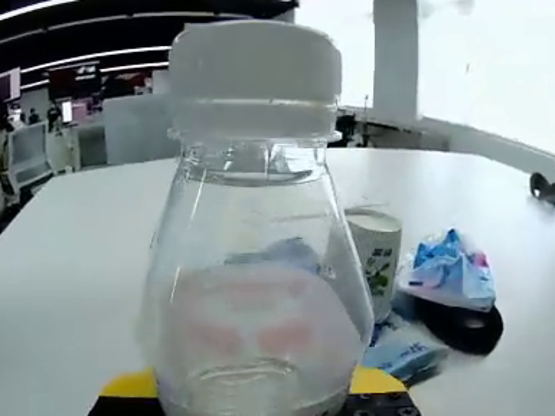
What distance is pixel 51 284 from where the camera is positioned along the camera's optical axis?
0.272m

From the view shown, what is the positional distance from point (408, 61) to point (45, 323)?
10.447 feet

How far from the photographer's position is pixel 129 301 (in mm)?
264

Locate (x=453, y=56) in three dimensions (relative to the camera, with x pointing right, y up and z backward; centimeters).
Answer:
(160.0, 138.3, -216.4)

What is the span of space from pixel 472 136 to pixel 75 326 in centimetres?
276.9

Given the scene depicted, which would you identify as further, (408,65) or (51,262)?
(408,65)

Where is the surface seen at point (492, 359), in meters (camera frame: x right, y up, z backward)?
(0.200, -0.126, -0.200)

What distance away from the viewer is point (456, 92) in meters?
2.246

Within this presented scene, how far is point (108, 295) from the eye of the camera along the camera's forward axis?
0.881 feet

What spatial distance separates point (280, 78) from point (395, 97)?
10.537 ft

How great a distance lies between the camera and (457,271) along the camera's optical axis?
23.2cm

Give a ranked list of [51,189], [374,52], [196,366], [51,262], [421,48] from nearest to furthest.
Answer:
[196,366] → [51,262] → [51,189] → [421,48] → [374,52]

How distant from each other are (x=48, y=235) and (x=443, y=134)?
2.850m

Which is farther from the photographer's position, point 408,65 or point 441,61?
point 408,65

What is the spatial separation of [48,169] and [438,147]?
3.476 meters

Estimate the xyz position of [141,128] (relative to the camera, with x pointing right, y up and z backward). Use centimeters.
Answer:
(-52.8, 32.8, -110.3)

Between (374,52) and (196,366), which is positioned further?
(374,52)

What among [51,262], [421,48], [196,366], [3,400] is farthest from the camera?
[421,48]

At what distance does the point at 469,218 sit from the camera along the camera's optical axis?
0.538 metres

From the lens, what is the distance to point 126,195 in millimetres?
581

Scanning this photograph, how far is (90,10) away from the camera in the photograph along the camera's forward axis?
342.8cm

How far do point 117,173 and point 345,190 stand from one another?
61.1 cm

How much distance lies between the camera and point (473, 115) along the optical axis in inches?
84.25
